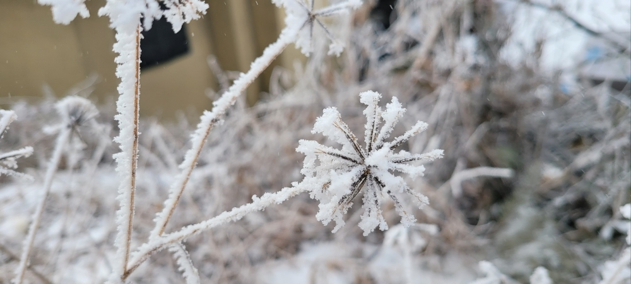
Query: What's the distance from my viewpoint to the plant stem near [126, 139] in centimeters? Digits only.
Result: 15.0
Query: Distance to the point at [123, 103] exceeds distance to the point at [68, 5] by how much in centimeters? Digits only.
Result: 2.5
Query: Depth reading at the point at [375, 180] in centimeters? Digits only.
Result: 14.8
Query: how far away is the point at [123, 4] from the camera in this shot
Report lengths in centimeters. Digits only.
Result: 13.2
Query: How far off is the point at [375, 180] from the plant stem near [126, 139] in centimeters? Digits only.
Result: 9.2
